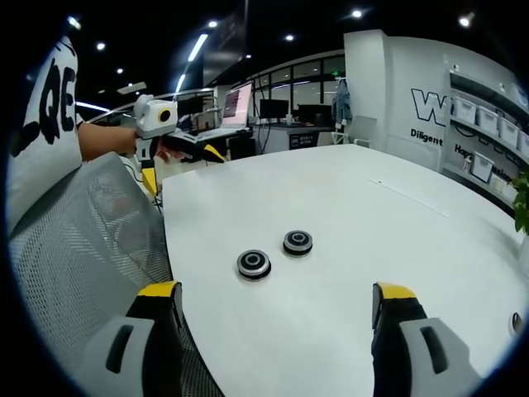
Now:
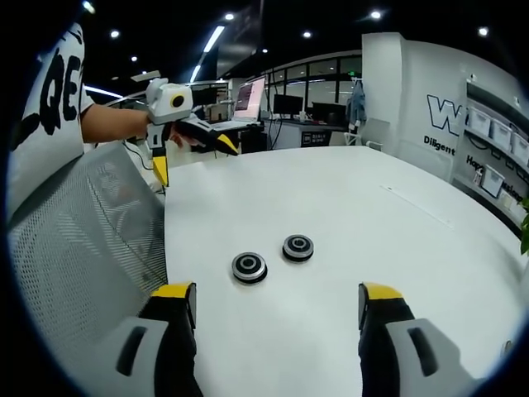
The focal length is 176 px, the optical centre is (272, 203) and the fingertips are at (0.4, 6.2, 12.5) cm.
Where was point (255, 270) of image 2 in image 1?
[260, 265]
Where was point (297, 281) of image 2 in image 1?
[299, 275]
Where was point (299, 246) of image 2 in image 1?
[299, 240]
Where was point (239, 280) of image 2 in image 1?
[244, 277]
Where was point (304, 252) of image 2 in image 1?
[304, 246]
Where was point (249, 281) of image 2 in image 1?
[254, 277]
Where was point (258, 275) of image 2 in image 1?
[262, 270]
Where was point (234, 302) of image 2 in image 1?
[240, 298]
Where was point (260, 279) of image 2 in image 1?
[265, 275]
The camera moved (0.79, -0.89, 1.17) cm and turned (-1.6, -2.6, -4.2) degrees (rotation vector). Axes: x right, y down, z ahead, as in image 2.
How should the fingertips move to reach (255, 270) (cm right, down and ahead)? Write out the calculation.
In image 1: (260, 265)
Lens distortion: small
Without the rotation = (260, 265) rotated by (1.6, 2.6, 4.2) degrees = (264, 259)
Parallax in y = 259 − 270 = -11 px
Pixels from centre = 259 − 203 = 56 px
Depth = (focal length × move down − pixels from centre × move ahead) ÷ parallax = (176 × (-0.89) − 56 × 1.17) ÷ (-11) = (-156.64 − 65.52) ÷ (-11) = -222.16 ÷ (-11) = 20.2 cm
Right of the camera ≈ -2.0 cm
Down from the camera ≈ 8.1 cm
Offset = (right, down, depth) − fingertips = (-2.0, 8.1, 20.2) − (0.4, 6.2, 12.5) = (-2.4, 1.9, 7.7) cm
Is that point where the fingertips would close? no
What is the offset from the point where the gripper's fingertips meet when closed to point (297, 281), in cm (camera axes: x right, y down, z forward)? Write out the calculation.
In image 1: (299, 275)
Lens distortion: too large to triangulate
Estimated depth ≈ 20.4 cm
Right of the camera ≈ 3.1 cm
Down from the camera ≈ 9.9 cm
Offset = (right, down, depth) − fingertips = (3.1, 9.9, 20.4) − (0.4, 6.2, 12.5) = (2.7, 3.7, 7.9) cm
Is that point where the fingertips would close? no
